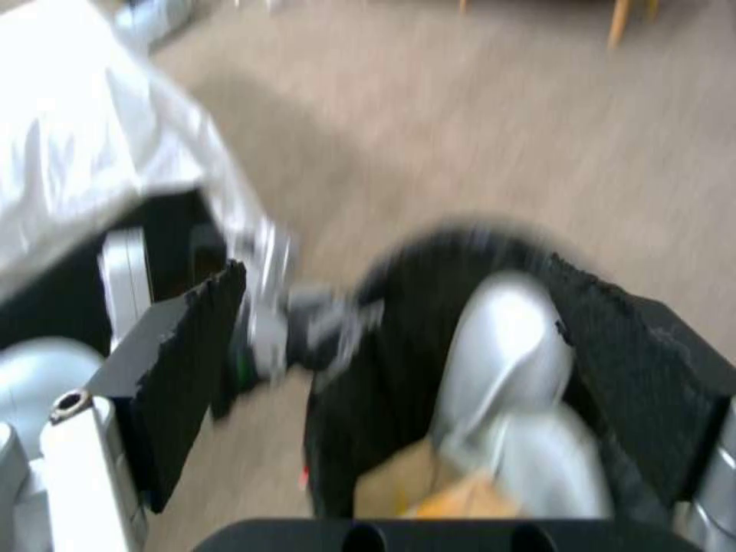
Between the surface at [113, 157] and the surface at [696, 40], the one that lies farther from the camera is the surface at [696, 40].
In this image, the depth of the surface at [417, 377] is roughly 41.2 centimeters.
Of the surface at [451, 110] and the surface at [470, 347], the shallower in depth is the surface at [470, 347].
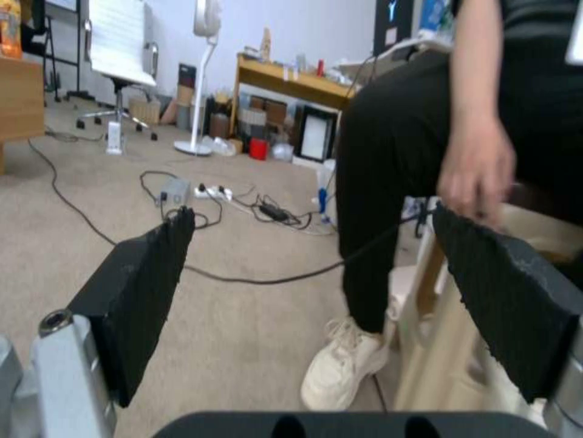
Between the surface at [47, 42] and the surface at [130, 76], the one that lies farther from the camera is the surface at [47, 42].
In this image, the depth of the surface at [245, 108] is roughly 346.6 centimeters.
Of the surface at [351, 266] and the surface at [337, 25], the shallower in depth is the surface at [351, 266].
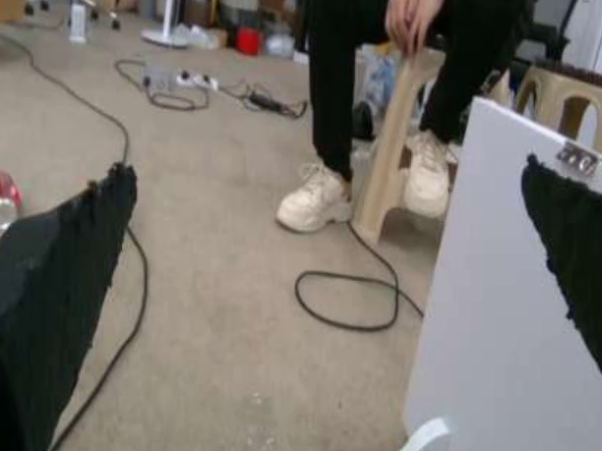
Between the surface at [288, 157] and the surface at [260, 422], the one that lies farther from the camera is the surface at [288, 157].
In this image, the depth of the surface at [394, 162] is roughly 129.9 centimeters.
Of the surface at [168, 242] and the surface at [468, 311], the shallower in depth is the surface at [468, 311].
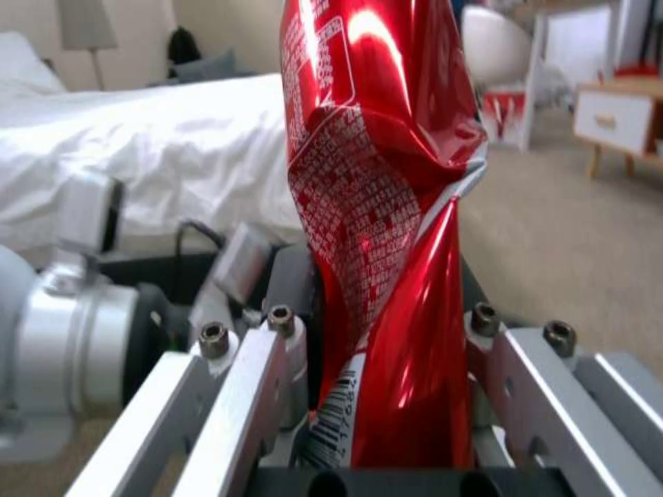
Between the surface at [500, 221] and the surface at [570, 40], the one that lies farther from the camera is the surface at [570, 40].
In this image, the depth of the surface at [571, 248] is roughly 125.4 centimeters.
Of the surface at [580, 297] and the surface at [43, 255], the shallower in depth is the surface at [43, 255].
